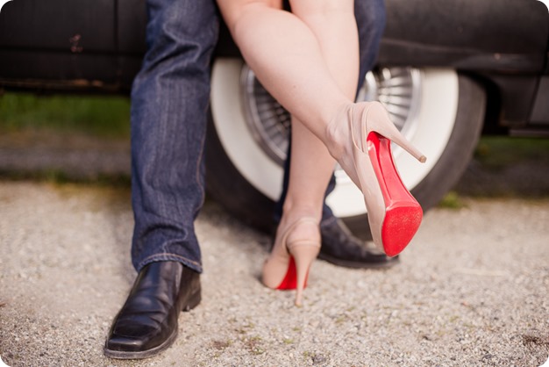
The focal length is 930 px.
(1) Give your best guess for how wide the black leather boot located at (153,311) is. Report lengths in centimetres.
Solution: I'd estimate 9.4 cm.
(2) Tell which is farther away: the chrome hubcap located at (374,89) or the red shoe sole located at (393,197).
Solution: The chrome hubcap, I'd say.
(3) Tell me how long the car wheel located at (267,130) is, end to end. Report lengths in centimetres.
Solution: 59.0 cm or so.
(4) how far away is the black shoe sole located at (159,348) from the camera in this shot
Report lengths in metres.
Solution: About 1.463 m from the camera.
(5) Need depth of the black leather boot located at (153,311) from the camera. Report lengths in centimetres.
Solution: It's about 149.7 cm away.
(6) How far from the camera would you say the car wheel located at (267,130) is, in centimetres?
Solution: The camera is 202.8 cm from the car wheel located at (267,130).
